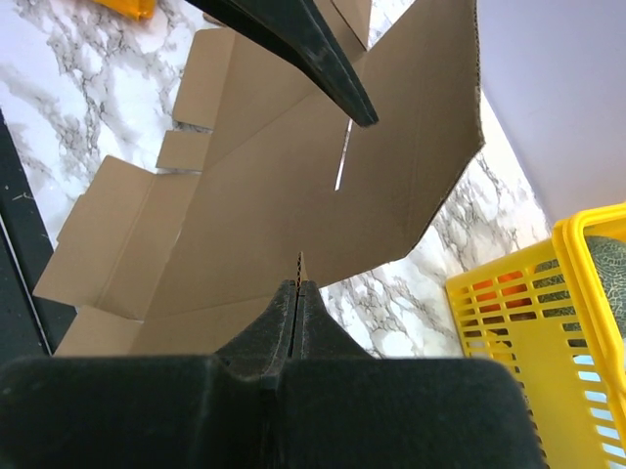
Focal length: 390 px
> Am I right that the spot at x=146, y=40 is closer to the camera than the sheet @ x=245, y=195, or not? Reply YES or NO.
NO
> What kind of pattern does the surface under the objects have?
White and grey marble pattern
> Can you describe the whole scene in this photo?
A large piece of brown cardboard with flaps and a narrow slit lies on a white surface with grey veining. Dark gripper parts reach in from the top and bottom of the view. A yellow plastic basket holding a few items stands on the right, and a bit of something orange shows at the top left.
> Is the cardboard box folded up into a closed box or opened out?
Opened out
